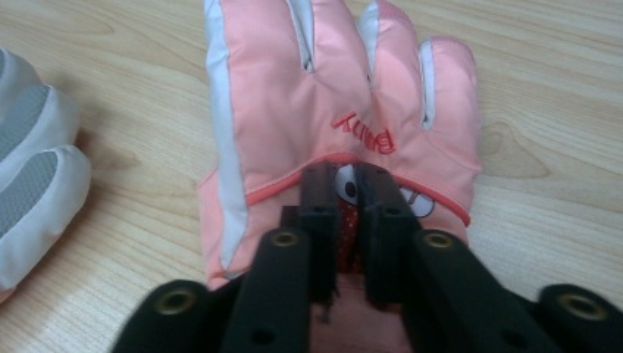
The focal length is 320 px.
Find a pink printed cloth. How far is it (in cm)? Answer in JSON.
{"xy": [331, 91], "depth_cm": 10.0}
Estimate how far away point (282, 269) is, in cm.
6.2
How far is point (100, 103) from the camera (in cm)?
16.0
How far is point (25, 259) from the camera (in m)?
0.112
